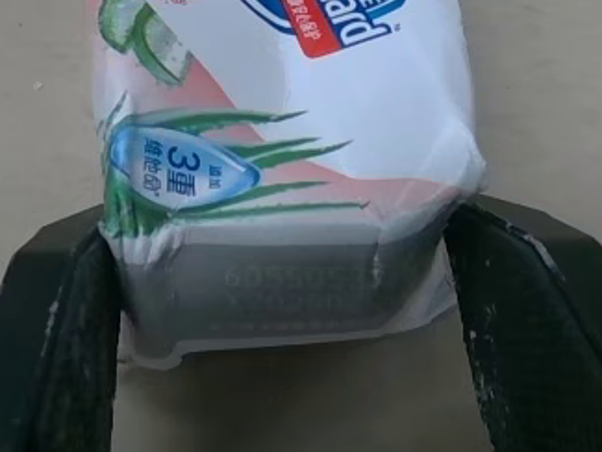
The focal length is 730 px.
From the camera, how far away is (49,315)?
0.225 feet

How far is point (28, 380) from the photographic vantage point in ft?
0.20

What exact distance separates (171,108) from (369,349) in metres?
0.04

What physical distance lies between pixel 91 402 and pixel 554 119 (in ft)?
0.30

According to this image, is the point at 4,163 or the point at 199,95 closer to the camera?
the point at 199,95

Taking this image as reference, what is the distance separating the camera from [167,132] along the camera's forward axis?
0.09 m

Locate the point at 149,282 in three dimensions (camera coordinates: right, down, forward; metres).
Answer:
(-0.019, 0.007, 0.089)

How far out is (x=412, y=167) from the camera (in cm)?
9.1

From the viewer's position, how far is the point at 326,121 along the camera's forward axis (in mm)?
95

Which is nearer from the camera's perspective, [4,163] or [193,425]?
[193,425]

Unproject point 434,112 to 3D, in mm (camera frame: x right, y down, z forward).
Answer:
(17, -15, 96)

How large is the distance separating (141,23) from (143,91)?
1.4cm

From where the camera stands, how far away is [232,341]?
0.10 metres

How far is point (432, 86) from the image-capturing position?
9.9 centimetres

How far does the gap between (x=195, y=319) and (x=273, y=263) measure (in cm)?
1.5

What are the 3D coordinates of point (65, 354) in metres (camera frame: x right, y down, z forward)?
(-0.022, 0.012, 0.067)

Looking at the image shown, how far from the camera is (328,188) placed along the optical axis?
0.09 metres

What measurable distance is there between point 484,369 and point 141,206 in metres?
0.05

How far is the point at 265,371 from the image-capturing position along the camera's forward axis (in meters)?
0.10
